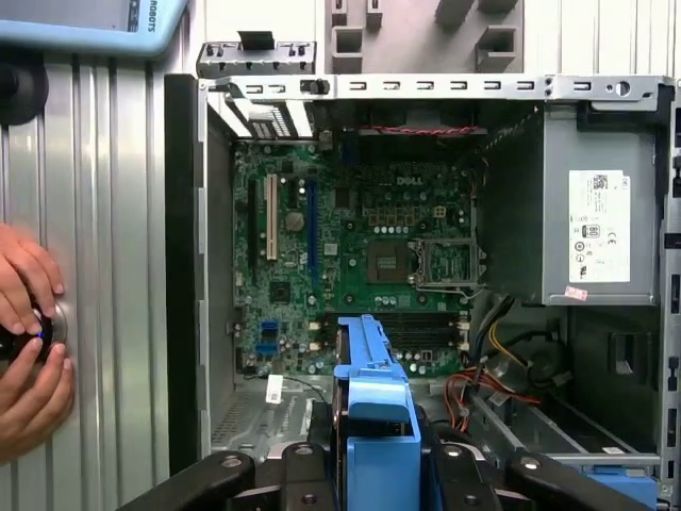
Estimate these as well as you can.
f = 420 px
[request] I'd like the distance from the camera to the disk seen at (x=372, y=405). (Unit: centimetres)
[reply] 12.2
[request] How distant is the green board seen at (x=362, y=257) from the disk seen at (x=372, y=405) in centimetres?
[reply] 31.3
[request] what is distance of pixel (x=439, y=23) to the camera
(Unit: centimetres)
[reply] 43.7
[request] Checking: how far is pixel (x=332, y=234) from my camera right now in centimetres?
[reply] 43.1
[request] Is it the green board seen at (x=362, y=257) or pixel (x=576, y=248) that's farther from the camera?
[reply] green board seen at (x=362, y=257)
